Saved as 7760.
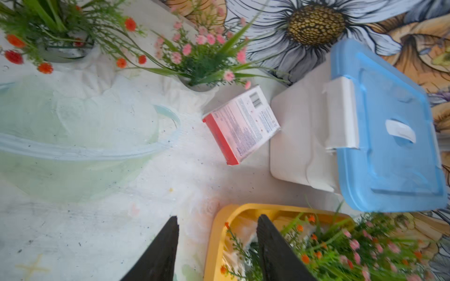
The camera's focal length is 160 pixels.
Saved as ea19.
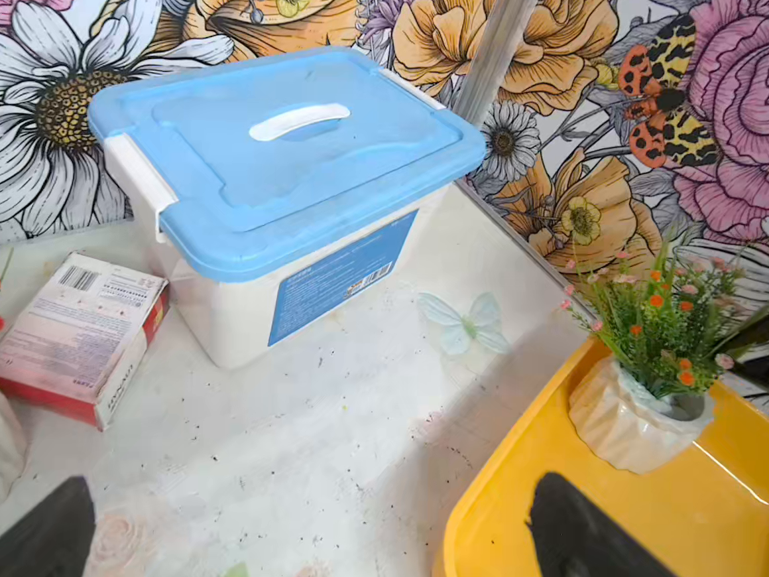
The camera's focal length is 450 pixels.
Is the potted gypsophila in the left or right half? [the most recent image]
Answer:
Right
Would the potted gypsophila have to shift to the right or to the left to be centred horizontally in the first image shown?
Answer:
Left
